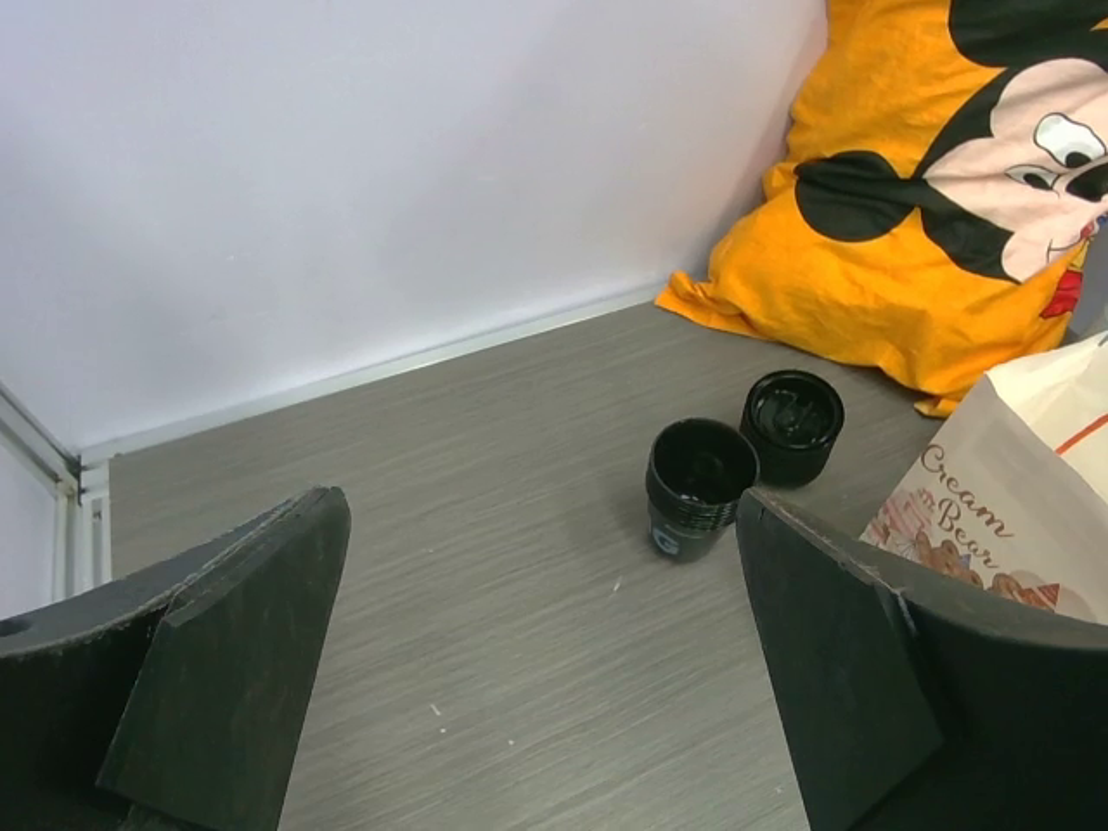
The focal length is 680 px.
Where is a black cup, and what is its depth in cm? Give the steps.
Location: (702, 466)
Opposite edges: (658, 548), (724, 425)
Span in pixels = sqrt((724 - 658)^2 + (548 - 425)^2) = 140 px
Actual span ≈ 12.8 cm
Distance = focal length * actual span / span in pixels = 680 * 12.8 / 140 = 62.2 cm
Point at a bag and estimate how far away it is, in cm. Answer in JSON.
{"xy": [998, 506], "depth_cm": 44.4}
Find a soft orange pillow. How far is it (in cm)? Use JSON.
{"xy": [913, 246], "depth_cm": 70.0}
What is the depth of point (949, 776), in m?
0.073
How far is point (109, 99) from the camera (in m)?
0.512
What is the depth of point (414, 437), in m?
0.724
